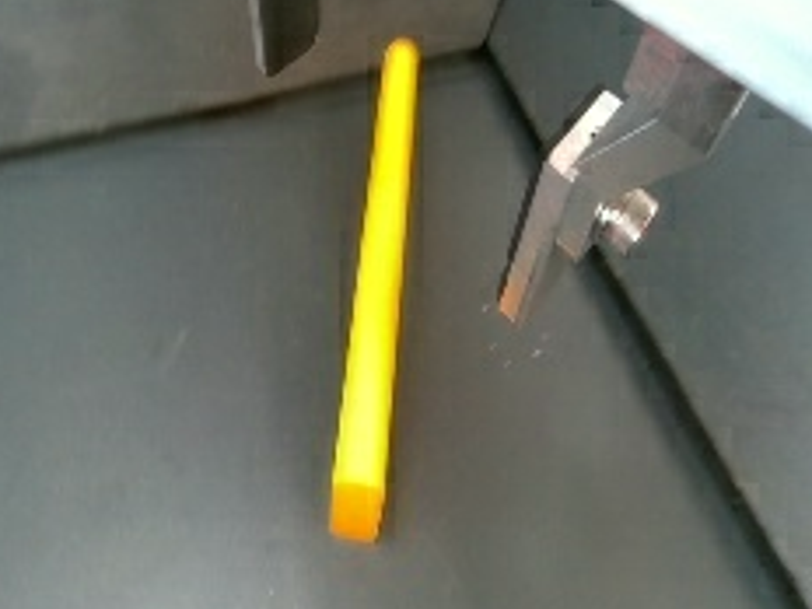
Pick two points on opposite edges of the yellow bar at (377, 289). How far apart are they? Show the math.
Actual size ~ 1.4 cm
Endpoints: (357, 288), (399, 291)
Size in pixels = sqrt((399 - 357)**2 + (291 - 288)**2) = 42 px
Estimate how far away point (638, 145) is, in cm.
9.7
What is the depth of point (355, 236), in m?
0.239
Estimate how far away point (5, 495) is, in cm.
18.0
